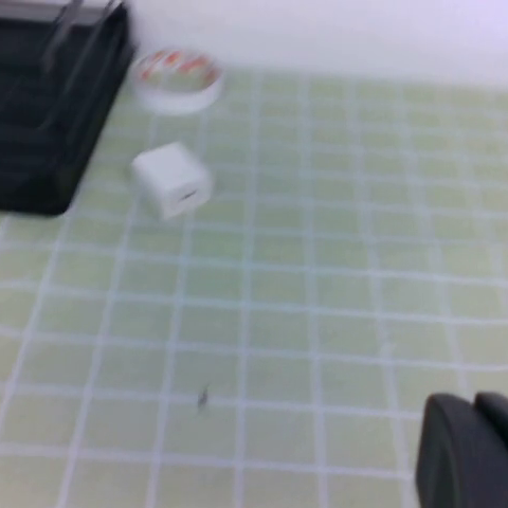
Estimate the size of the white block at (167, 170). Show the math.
True span ≈ 6.1 cm
Edge pixels: (152, 150), (194, 207)
Apparent span = √((194 - 152)² + (207 - 150)²) = 71 px
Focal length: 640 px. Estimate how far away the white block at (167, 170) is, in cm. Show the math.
Distance from the camera = focal length × true span / apparent span = 640 × 6.1 / 71 = 55.0 cm
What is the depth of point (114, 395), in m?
0.416
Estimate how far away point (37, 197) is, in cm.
51.6
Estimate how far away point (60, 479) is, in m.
0.375
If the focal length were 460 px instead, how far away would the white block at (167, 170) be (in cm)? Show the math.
Distance from the camera = focal length × true span / apparent span = 460 × 6.1 / 71 = 39.5 cm
